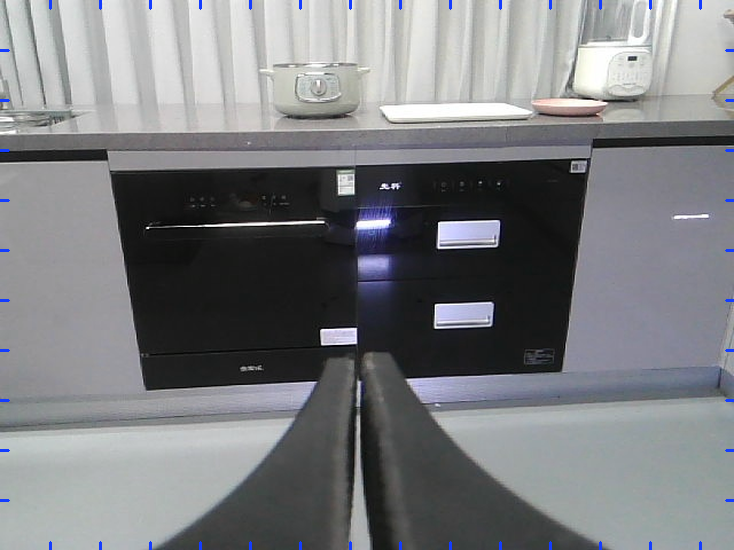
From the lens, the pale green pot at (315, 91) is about 1.46m away.
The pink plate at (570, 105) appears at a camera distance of 1.48m.
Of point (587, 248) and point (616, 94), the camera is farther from point (616, 94).
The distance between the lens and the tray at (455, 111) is 1.55m.
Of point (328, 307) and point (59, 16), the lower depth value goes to point (328, 307).
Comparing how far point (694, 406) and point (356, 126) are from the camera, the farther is point (694, 406).
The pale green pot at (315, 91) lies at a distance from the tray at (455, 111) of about 0.39m.
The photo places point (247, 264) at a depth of 1.45m.
